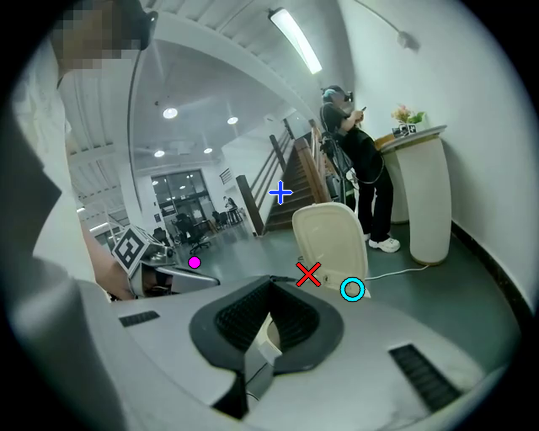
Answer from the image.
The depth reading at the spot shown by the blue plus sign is 339.9 centimetres.
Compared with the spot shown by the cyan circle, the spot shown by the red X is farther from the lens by 73.0 centimetres.
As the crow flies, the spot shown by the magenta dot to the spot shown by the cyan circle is 311.0 centimetres.
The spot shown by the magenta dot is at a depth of 254.7 centimetres.
